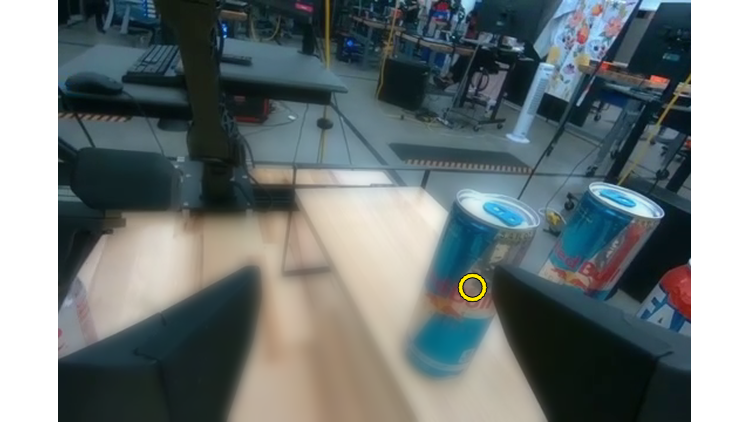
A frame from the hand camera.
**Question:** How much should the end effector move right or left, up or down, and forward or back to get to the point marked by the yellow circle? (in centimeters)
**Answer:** Estimate: 6.9 centimetres right, 7.1 centimetres down and 11.1 centimetres forward.

